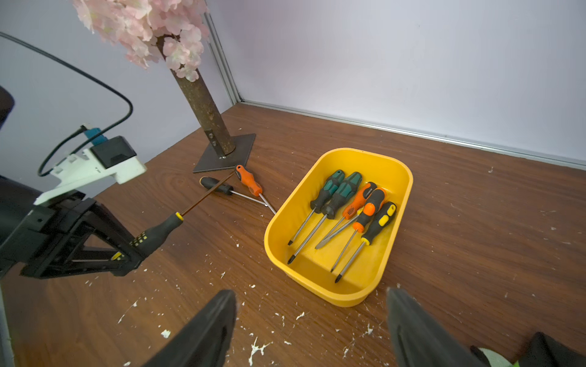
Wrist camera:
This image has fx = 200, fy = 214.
forward distance from the fingertips along the gripper's pointing direction to the black-and-yellow screwdriver seen at 387,212: 22.6 cm
end effector tip to the orange-handled screwdriver seen at 245,176 distance: 40.2 cm
the storage box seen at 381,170 left/right from fingers: Right: 13.6 cm
L/R offset from the gripper to the black-and-yellow screwdriver seen at 387,212: Right: 13.3 cm
the storage box forward separation from the jaw tips along the gripper's pointing direction: 28.7 cm
